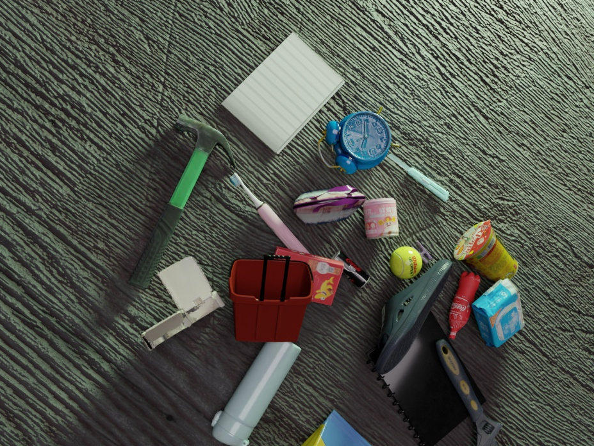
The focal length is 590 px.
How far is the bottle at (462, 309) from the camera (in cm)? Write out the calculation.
Edge pixels: (472, 272), (450, 339)
Actual size ≈ 14.6 cm
Size in pixels = √((472 − 450)² + (339 − 272)²) = 71 px
Distance from the camera = focal length × actual size / size in pixels = 590 × 14.6 / 71 = 121.3 cm
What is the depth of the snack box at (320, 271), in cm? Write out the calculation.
Edge pixels: (274, 253), (343, 269)
Actual size ≈ 13.4 cm
Size in pixels = √((343 − 274)² + (269 − 253)²) = 71 px
Distance from the camera = focal length × actual size / size in pixels = 590 × 13.4 / 71 = 111.4 cm
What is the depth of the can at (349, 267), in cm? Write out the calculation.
Edge pixels: (334, 255), (366, 284)
Actual size ≈ 8.4 cm
Size in pixels = √((366 − 334)² + (284 − 255)²) = 43 px
Distance from the camera = focal length × actual size / size in pixels = 590 × 8.4 / 43 = 115.3 cm
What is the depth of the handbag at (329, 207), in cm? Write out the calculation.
Edge pixels: (294, 211), (366, 197)
Actual size ≈ 13.6 cm
Size in pixels = √((366 − 294)² + (211 − 197)²) = 73 px
Distance from the camera = focal length × actual size / size in pixels = 590 × 13.6 / 73 = 109.9 cm
